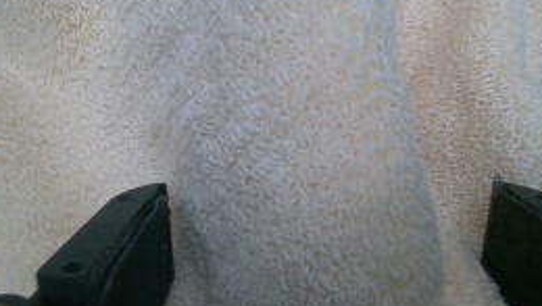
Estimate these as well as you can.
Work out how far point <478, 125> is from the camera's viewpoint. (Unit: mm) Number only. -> 91
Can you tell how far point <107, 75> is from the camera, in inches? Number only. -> 4.8
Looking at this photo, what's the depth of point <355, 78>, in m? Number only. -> 0.075
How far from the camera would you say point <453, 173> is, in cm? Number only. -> 9.1
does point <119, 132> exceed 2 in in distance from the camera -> yes
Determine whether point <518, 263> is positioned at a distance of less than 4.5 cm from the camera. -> no
